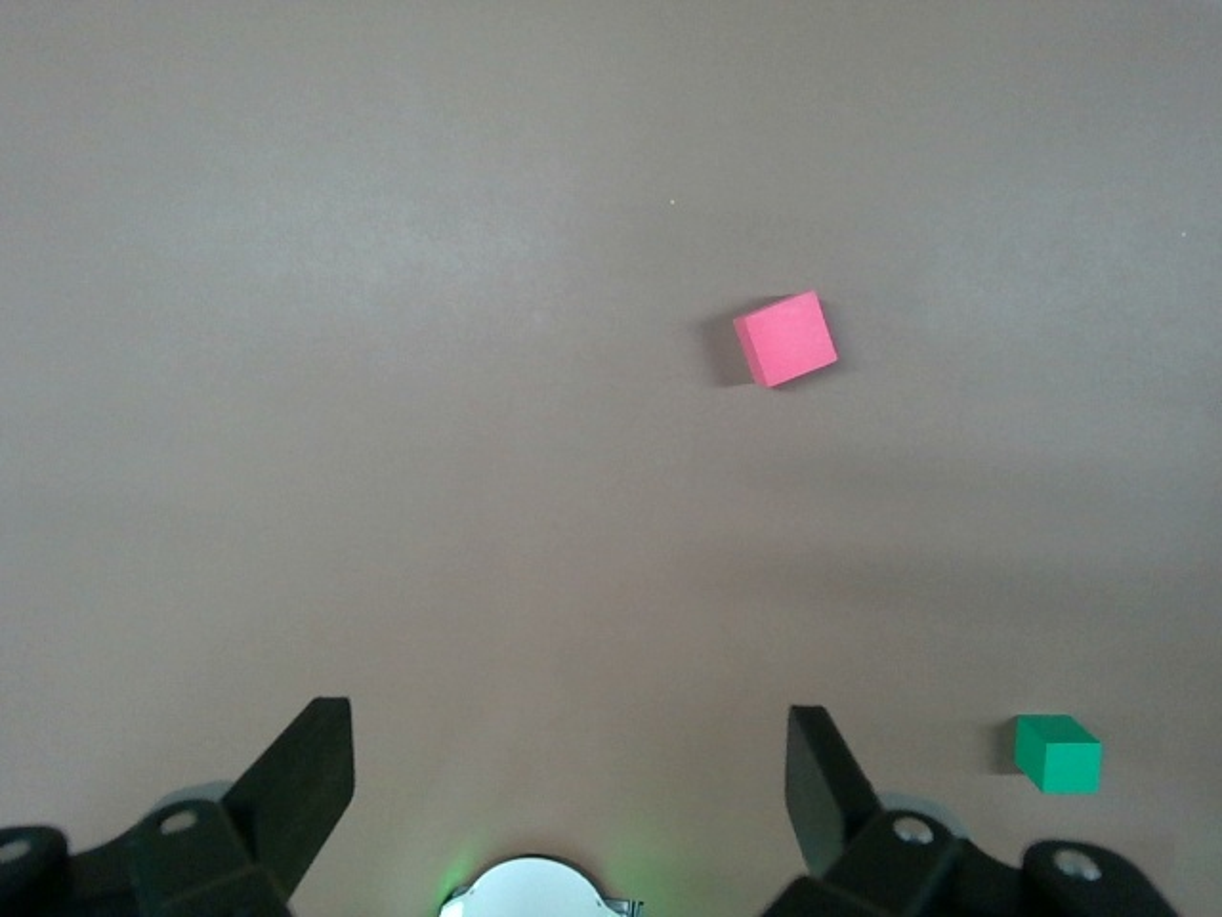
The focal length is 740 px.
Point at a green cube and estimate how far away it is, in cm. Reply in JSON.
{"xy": [1058, 753], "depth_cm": 65.5}
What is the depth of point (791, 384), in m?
0.650
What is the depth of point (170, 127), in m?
0.619
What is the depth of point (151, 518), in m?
0.679
